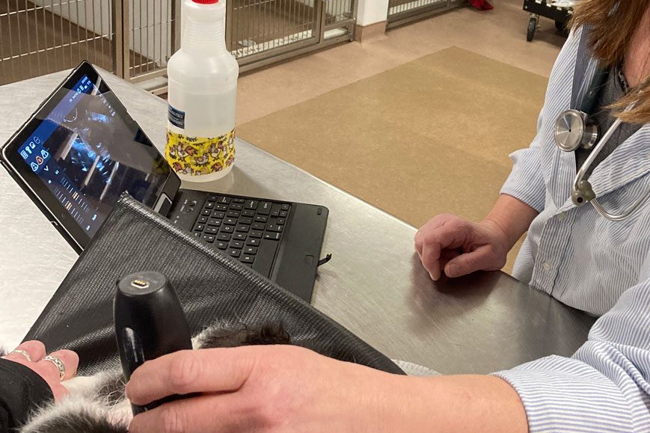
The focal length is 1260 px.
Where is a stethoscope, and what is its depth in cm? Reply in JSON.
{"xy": [589, 138], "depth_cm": 141.2}
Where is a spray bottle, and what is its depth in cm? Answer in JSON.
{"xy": [203, 75], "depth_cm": 147.6}
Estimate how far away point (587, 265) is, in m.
1.385
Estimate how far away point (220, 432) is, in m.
0.981
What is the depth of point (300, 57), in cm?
362.8
